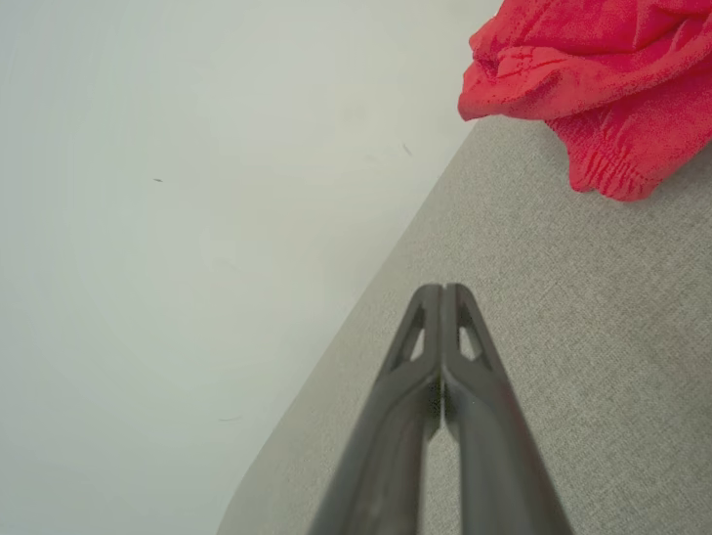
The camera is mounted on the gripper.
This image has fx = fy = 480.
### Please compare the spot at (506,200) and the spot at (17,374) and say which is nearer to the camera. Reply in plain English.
the spot at (506,200)

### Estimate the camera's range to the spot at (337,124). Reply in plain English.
About 566 millimetres.

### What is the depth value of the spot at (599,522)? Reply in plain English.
Its depth is about 160 millimetres.

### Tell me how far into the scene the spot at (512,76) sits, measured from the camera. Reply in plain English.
Roughly 178 millimetres.

